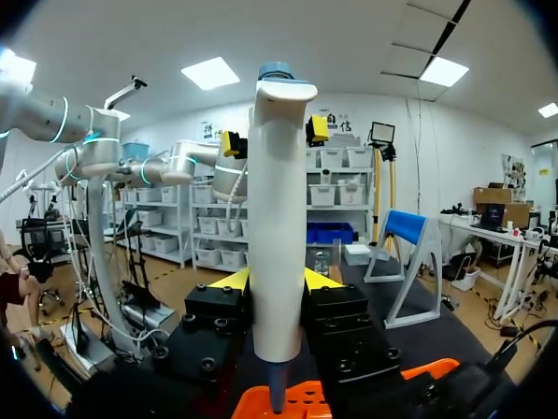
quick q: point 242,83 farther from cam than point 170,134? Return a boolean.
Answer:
false
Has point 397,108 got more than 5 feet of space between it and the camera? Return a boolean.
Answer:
true
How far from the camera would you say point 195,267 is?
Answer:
8.6 feet
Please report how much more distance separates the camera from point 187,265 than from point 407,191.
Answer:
1.2 feet
